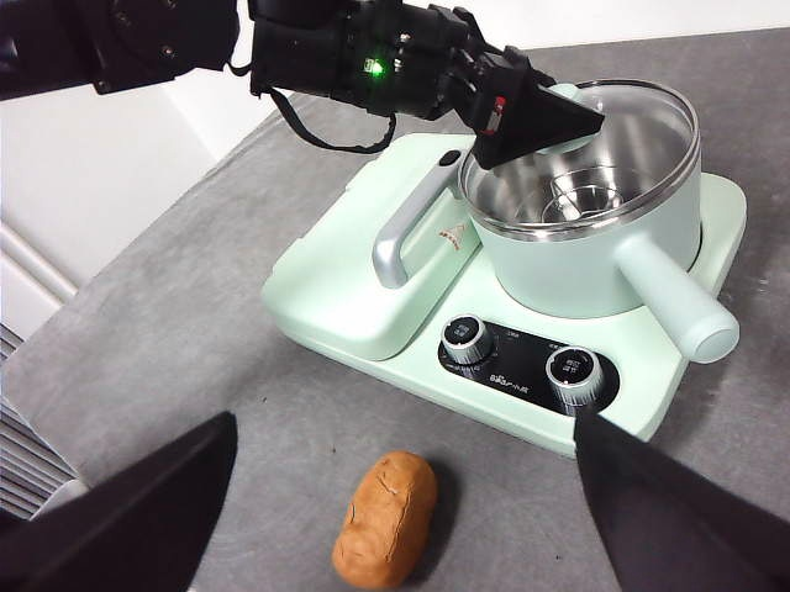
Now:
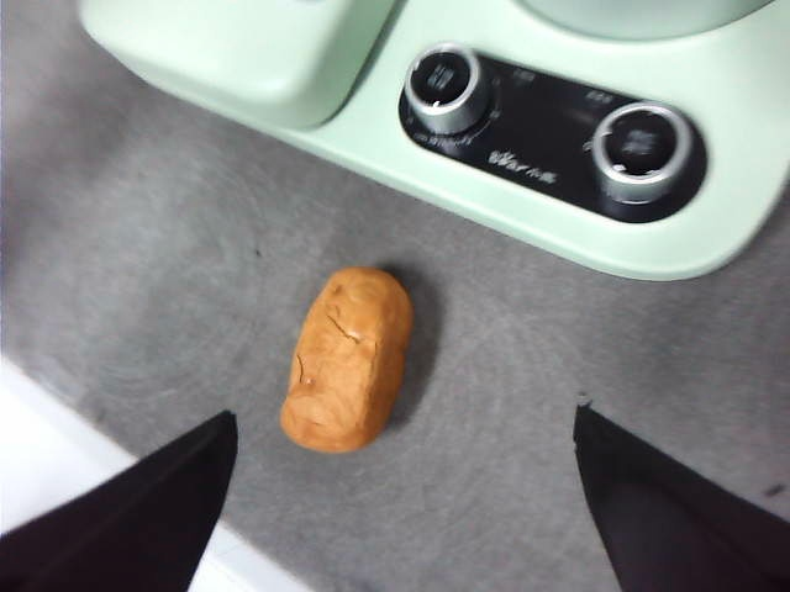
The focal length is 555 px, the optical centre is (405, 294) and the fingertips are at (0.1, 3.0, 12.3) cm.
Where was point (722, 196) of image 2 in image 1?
[629, 400]
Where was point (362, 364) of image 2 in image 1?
[396, 510]
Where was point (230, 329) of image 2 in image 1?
[303, 506]
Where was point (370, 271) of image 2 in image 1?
[410, 454]
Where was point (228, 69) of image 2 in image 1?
[339, 322]
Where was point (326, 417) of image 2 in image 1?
[365, 549]
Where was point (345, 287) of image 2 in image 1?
[391, 460]
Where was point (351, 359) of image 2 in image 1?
[388, 506]
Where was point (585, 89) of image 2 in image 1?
[546, 341]
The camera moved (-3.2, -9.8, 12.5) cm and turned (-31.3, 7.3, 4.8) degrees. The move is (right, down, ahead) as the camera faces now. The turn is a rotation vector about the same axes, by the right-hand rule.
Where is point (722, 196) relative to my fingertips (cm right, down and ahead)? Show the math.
Match in image 1: (629, 400)
Lens distortion: small
Corrected for the turn = (629, 400) rotated by (31.3, -7.3, -4.8) degrees = (554, 72)
Parallax in x = 554 − 722 = -168 px
Pixels from centre = 554 − 405 = 149 px
Depth = (focal length × move right − pixels from centre × move ahead) / parallax = (555 × (-3.2) − 149 × 12.5) / (-168) = (-1776 − 1862.5) / (-168) = -3638.5 / (-168) = 21.7 cm
Right of the camera = (x − centre x) × depth / focal length = (722 − 405) × 21.7 / 555 = 12.4 cm
Down from the camera = (y − centre y) × depth / focal length = (196 − 294) × 21.7 / 555 = -3.8 cm
From the fingertips = (right, down, depth) − fingertips = (12.4, -3.8, 21.7) − (0.1, 3.0, 12.3) = (12.3, -6.8, 9.4) cm
If I closed now, would that point be between the fingertips? no
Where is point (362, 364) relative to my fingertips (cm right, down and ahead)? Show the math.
Match in image 1: (396, 510)
Lens distortion: small
Corrected for the turn = (396, 510) rotated by (31.3, -7.3, -4.8) degrees = (330, 199)
Parallax in y = 199 − 364 = -165 px
Pixels from centre = 199 − 294 = -95 px
Depth = (focal length × move down − pixels from centre × move ahead) / parallax = (555 × (-9.8) − (-95) × 12.5) / (-165) = (-5439 − (-1187.5)) / (-165) = -4251.5 / (-165) = 25.8 cm
Right of the camera = (x − centre x) × depth / focal length = (362 − 405) × 25.8 / 555 = -2.0 cm
Down from the camera = (y − centre y) × depth / focal length = (364 − 294) × 25.8 / 555 = 3.3 cm
From the fingertips = (right, down, depth) − fingertips = (-2.0, 3.3, 25.8) − (0.1, 3.0, 12.3) = (-2.1, 0.3, 13.5) cm
If I closed now, would that point be between the fingertips? no
